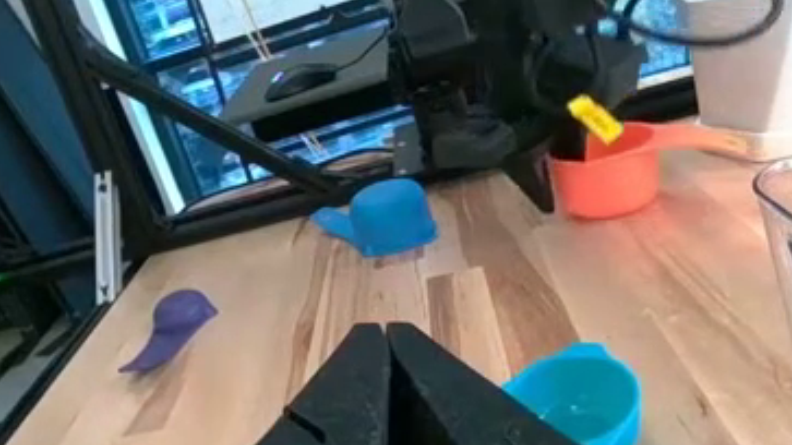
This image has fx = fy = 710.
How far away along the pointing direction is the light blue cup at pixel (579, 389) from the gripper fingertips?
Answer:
Approx. 201 mm.
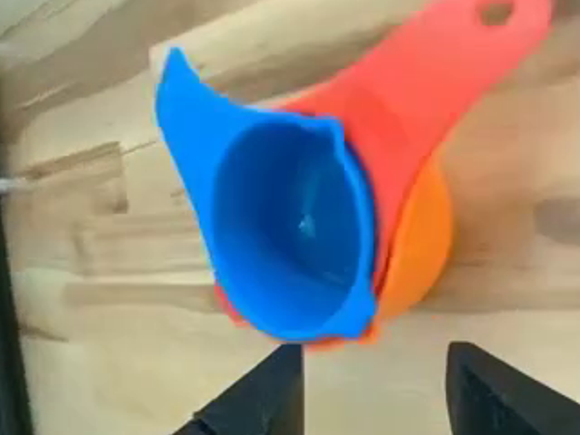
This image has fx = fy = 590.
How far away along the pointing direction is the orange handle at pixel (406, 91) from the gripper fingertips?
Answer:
Approx. 82 mm.
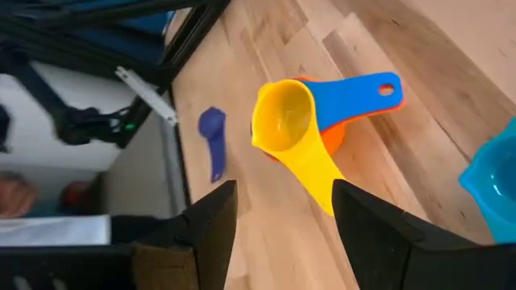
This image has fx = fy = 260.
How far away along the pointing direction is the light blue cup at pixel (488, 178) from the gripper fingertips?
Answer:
Approx. 56 mm.
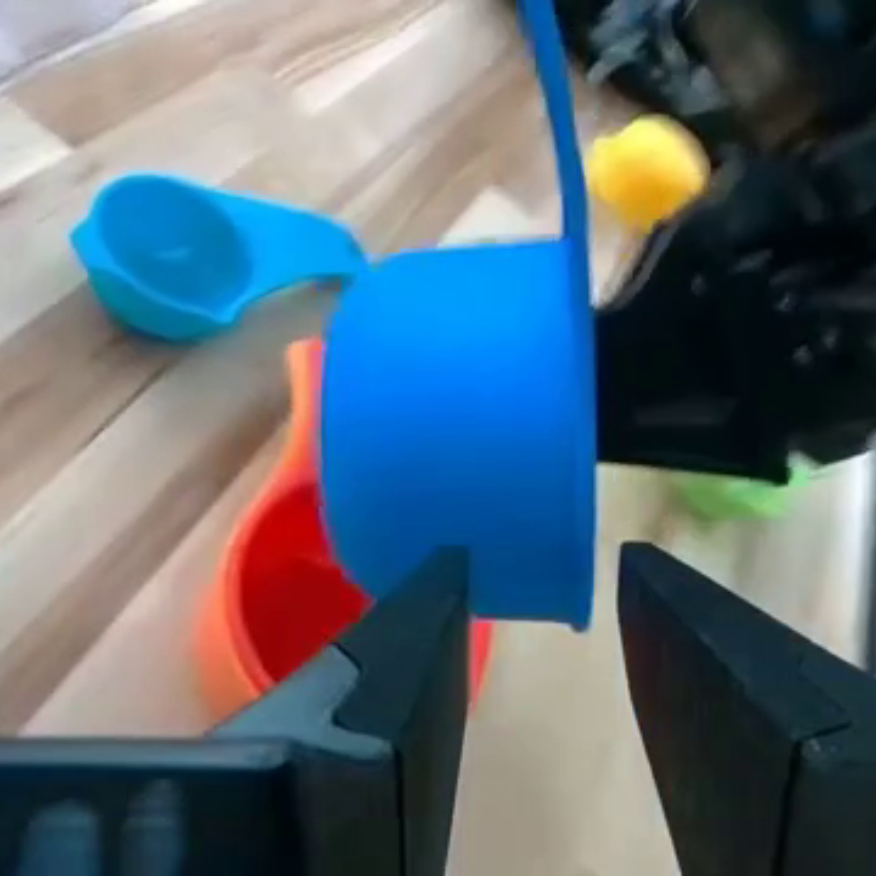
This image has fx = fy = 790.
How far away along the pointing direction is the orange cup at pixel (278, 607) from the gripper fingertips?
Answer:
Approx. 111 mm.
